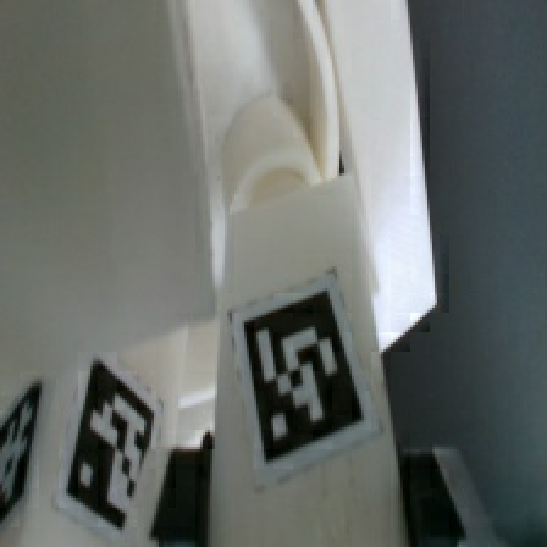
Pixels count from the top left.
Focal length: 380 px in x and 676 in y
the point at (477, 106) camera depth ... 15.8 centimetres.
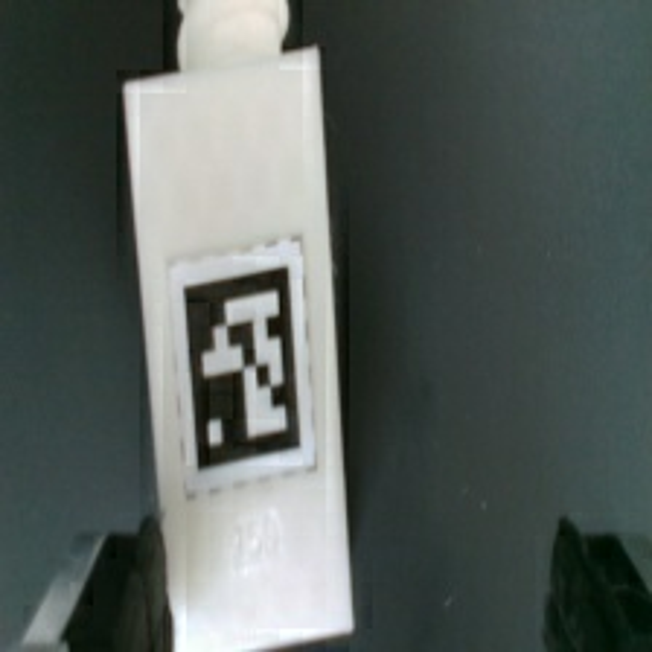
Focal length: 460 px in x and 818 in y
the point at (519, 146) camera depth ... 11.9 centimetres.
